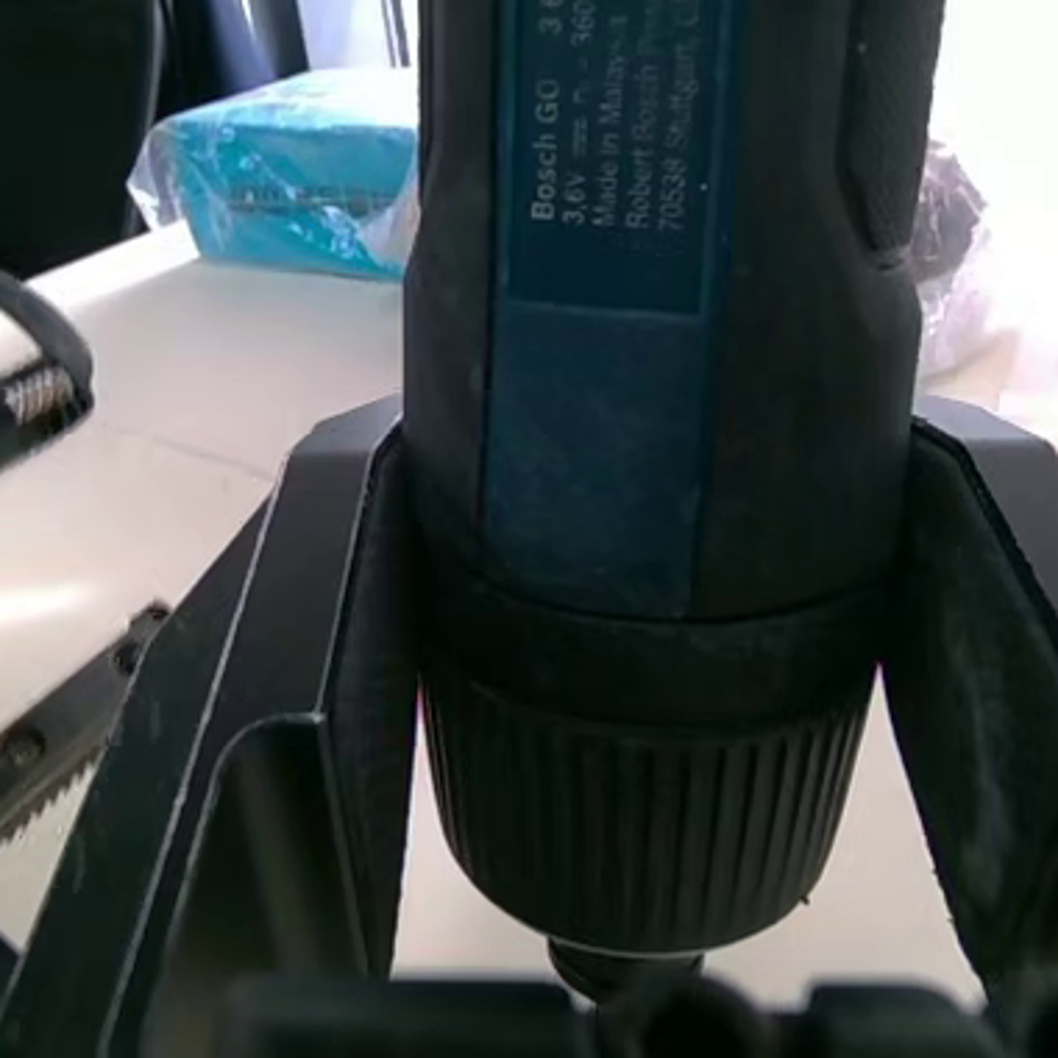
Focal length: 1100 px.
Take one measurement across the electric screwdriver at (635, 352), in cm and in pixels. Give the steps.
Real size ≈ 3.3 cm
Endpoints: (408, 346), (915, 361)
Size in the image = sqrt((915 - 408)^2 + (361 - 346)^2) = 507 px
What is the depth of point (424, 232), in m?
0.072
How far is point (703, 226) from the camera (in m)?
0.063
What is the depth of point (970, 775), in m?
0.068
